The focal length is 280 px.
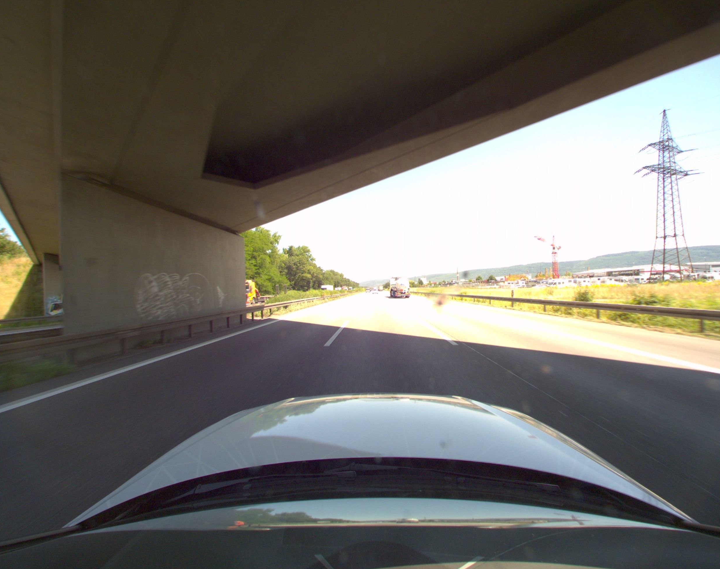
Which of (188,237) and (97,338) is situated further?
(188,237)

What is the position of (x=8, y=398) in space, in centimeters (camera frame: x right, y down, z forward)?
(-504, 161, 425)

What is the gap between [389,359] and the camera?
600 cm

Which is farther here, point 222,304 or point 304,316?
point 304,316

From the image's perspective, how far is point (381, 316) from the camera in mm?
15576

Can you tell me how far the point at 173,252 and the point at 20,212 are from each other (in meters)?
10.6

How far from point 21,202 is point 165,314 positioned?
966 cm

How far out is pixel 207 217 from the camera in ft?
42.4

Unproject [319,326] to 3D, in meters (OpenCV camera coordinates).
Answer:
(-1.66, 1.71, 11.72)

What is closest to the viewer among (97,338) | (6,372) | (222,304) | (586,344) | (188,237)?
(6,372)

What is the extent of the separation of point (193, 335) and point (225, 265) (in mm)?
4450

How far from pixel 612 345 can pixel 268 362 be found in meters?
8.28

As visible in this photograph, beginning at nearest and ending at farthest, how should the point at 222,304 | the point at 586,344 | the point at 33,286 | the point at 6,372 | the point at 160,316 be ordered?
the point at 6,372
the point at 586,344
the point at 160,316
the point at 222,304
the point at 33,286

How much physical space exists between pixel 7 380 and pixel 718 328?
728 inches

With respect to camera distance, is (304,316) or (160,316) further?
(304,316)

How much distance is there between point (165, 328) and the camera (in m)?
8.76

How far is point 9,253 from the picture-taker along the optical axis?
3445 centimetres

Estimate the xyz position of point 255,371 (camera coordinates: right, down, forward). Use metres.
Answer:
(-1.97, 1.63, 5.42)

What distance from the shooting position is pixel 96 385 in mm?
4714

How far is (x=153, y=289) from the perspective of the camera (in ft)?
31.5

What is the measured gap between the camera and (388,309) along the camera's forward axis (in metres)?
20.5

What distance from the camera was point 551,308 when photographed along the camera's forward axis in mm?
18452

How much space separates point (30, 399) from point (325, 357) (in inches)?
175
